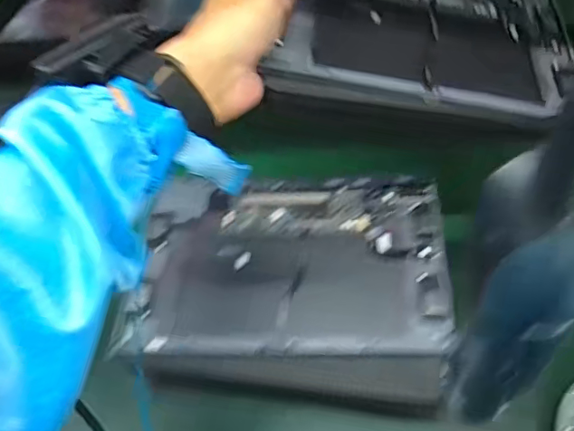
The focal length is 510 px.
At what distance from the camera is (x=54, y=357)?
236 mm

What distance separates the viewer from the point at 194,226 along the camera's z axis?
462mm

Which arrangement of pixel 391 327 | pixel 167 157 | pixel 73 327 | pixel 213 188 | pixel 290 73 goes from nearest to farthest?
pixel 73 327, pixel 167 157, pixel 290 73, pixel 391 327, pixel 213 188

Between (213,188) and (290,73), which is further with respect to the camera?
(213,188)

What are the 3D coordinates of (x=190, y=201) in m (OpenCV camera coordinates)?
(-0.088, -0.013, 0.478)

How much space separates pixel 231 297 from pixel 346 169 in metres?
0.156

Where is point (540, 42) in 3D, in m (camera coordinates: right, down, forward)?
(0.207, -0.142, 0.404)

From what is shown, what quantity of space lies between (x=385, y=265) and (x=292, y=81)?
16.7 cm

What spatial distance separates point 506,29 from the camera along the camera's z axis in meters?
0.409

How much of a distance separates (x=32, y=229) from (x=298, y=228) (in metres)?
0.243

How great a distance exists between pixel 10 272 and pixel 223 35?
0.551ft

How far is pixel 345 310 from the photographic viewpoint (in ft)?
1.300

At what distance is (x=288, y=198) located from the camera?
1.533ft

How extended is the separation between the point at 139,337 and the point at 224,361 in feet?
0.223

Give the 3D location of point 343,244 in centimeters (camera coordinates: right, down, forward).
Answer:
(4.8, 2.4, 43.3)

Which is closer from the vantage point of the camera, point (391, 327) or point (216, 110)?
point (216, 110)

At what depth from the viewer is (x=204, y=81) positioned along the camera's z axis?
0.292 meters

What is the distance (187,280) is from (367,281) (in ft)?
0.482

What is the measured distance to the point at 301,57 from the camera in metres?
0.352

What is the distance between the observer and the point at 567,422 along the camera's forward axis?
369 millimetres

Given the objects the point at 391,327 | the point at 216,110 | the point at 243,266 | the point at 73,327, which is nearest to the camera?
the point at 73,327

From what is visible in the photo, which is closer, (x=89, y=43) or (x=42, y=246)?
(x=42, y=246)

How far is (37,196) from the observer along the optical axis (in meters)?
0.245
